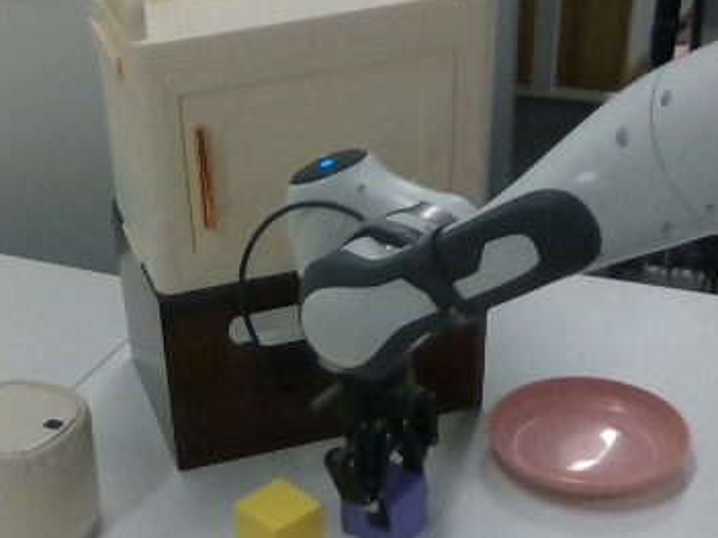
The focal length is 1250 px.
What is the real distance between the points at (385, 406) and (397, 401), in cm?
1.2
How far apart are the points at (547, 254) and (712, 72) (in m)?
0.143
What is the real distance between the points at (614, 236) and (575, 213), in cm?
2.9
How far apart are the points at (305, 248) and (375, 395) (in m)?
0.150
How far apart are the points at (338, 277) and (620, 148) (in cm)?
22.3
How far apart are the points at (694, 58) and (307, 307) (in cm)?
31.5
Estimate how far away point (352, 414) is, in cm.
110.0
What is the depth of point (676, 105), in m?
0.733
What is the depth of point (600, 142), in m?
0.773
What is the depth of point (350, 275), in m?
0.898
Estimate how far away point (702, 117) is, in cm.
71.8
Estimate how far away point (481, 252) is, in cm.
81.8
